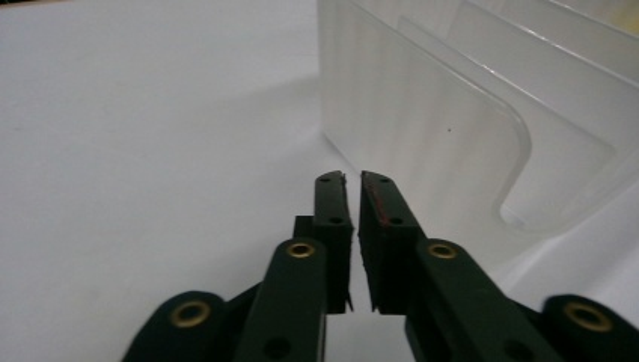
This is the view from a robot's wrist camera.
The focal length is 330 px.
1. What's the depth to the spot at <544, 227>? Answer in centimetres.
~17.4 centimetres
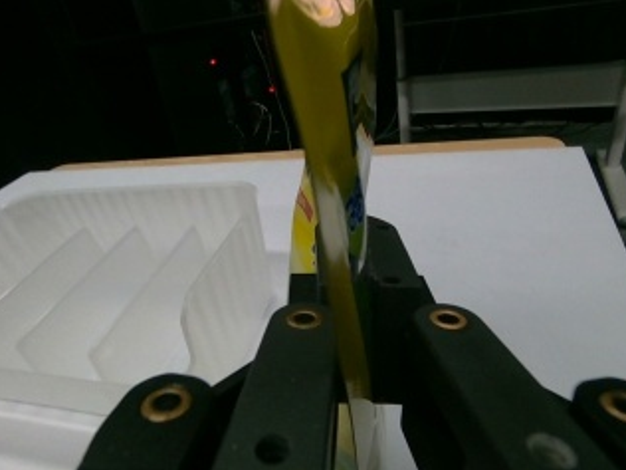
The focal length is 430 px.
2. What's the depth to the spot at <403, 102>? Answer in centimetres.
~164.1 centimetres
